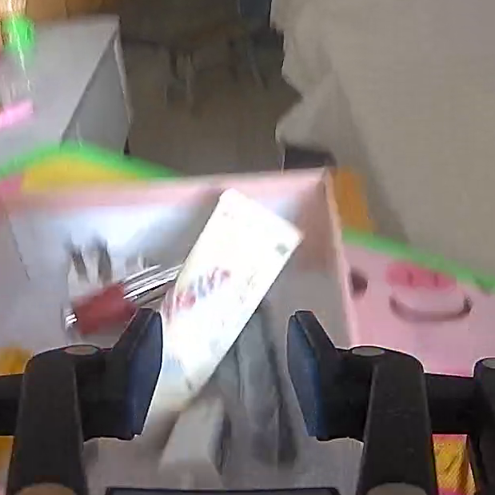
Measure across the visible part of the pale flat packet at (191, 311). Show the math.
Physical span ≈ 4.1 cm
Opposite edges: (166, 295), (236, 340)
Span in the image = √((236 - 166)² + (340 - 295)²) = 83 px
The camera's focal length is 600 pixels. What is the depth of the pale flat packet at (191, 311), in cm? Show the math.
Distance = focal length × physical span / span in the image = 600 × 4.1 / 83 = 29.6 cm
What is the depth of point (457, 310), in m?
0.316
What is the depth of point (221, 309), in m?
0.278
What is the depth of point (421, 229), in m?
0.501
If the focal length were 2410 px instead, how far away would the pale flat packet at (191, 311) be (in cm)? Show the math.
Distance = focal length × physical span / span in the image = 2410 × 4.1 / 83 = 119.0 cm
